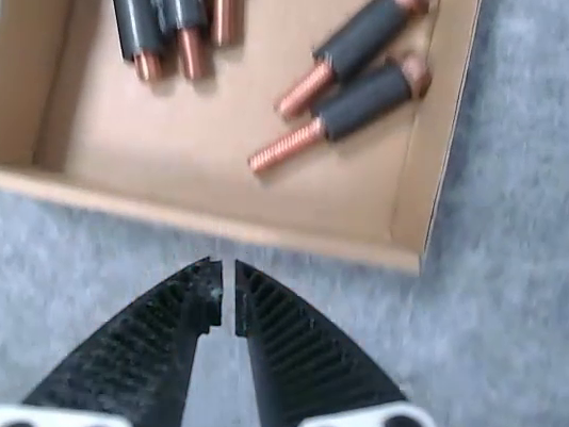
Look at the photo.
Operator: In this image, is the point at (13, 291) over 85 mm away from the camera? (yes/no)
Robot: yes
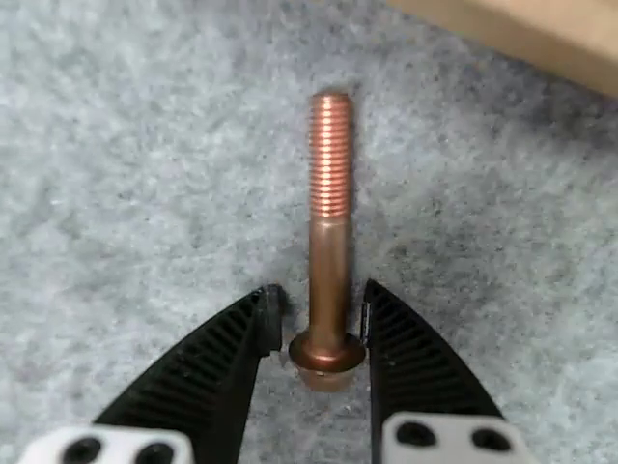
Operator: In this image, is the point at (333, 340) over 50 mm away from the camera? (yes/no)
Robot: yes
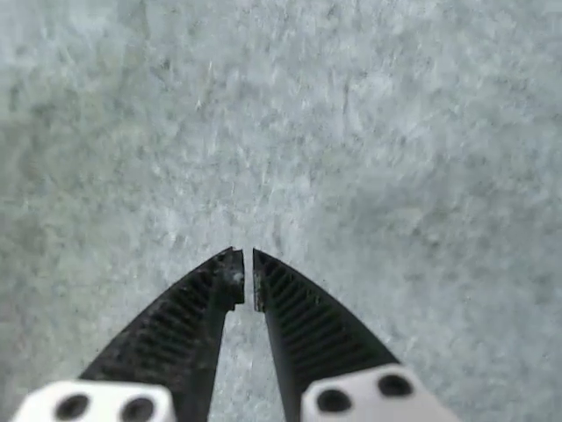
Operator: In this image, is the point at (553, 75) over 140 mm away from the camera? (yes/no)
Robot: yes
